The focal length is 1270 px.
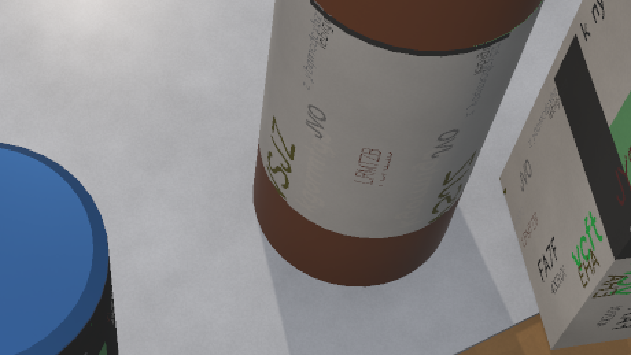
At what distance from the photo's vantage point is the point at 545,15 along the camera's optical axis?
0.539 m

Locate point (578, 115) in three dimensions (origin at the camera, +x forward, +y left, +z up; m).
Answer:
(0.413, -0.084, 0.020)

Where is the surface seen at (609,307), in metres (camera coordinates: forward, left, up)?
(0.435, -0.100, -0.044)

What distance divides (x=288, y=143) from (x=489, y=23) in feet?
0.315

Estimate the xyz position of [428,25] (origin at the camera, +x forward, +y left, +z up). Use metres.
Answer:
(0.328, -0.029, 0.039)

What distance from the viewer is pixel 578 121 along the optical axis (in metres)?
0.413

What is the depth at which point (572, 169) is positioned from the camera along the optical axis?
423 mm

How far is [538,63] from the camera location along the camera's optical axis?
526 mm

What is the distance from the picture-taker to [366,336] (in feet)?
1.505

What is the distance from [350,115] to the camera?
1.219ft

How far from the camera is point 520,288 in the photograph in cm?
47.5

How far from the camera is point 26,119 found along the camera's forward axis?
0.489m

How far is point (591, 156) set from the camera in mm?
406
